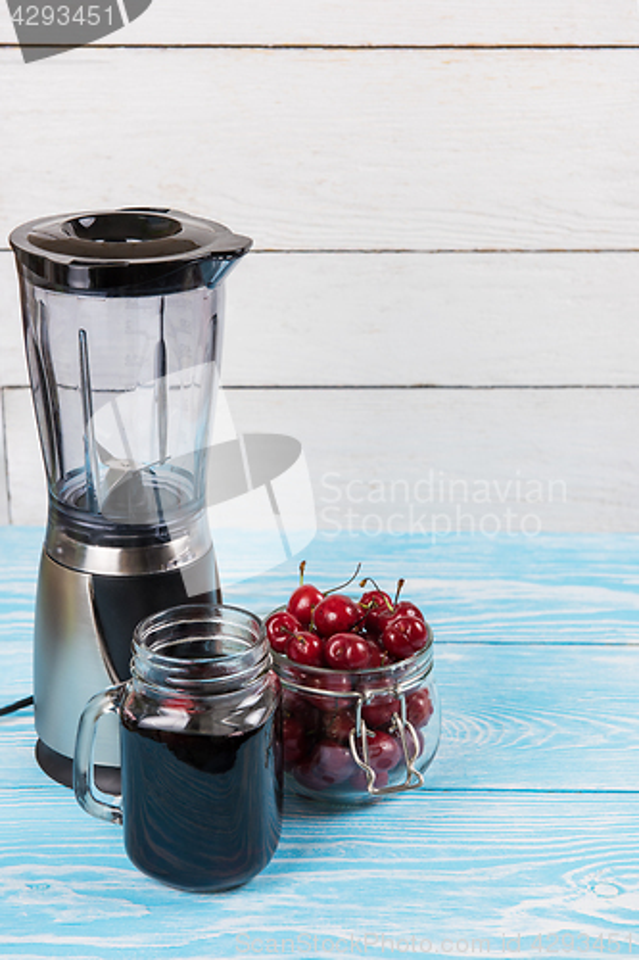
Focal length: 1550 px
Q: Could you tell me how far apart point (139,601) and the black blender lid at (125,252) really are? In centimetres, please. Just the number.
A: 19.2
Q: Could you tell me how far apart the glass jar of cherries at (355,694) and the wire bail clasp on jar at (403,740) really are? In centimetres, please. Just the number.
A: 3.9
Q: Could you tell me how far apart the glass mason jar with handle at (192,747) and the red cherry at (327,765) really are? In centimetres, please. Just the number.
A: 9.4
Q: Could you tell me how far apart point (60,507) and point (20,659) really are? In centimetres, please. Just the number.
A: 18.2
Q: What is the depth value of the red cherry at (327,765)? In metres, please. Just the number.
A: 0.848
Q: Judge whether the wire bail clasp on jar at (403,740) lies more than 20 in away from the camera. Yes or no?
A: Yes.
